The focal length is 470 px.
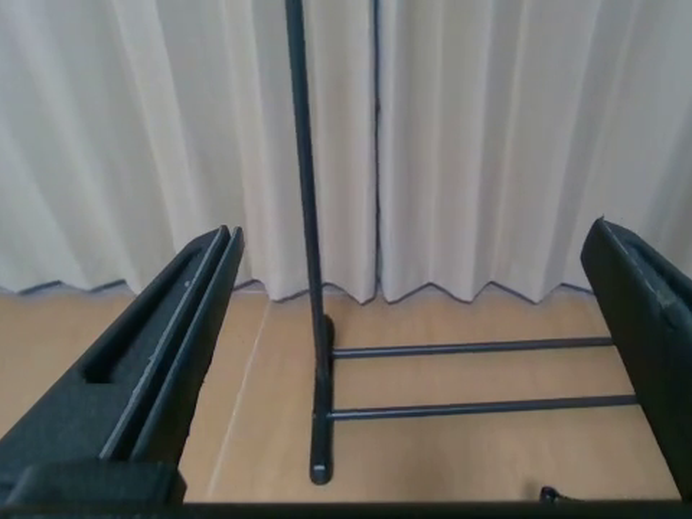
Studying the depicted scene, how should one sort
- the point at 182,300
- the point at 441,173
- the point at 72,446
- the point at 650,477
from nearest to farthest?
the point at 72,446 → the point at 182,300 → the point at 650,477 → the point at 441,173

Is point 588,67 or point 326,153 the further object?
point 326,153

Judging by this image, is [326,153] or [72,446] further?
[326,153]

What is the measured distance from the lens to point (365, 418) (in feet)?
3.015

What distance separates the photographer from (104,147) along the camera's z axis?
1.034 metres

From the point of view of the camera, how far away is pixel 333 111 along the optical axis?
96.8 cm

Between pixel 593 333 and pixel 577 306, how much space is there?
0.094 m

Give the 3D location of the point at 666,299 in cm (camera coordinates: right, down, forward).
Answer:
(10.7, 1.3, 14.6)

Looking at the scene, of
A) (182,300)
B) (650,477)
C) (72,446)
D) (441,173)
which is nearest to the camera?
(72,446)

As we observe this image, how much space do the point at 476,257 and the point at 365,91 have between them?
1.523 ft

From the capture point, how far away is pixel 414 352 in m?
1.052

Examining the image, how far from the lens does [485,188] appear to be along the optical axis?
998mm

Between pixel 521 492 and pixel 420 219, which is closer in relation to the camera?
pixel 521 492

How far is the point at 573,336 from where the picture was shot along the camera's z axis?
1073 millimetres

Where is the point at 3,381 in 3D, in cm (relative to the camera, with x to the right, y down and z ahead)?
(-76.2, 27.2, 107.9)

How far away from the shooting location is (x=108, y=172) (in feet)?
3.492

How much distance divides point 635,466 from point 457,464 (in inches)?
12.84

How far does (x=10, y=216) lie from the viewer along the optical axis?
3.968 feet

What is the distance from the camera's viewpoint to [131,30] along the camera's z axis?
2.984ft

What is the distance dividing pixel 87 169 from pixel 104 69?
8.75 inches

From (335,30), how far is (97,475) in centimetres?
90.7

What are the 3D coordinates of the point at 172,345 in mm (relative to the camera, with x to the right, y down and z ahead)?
(-51, 25, 141)

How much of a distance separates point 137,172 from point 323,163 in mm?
429
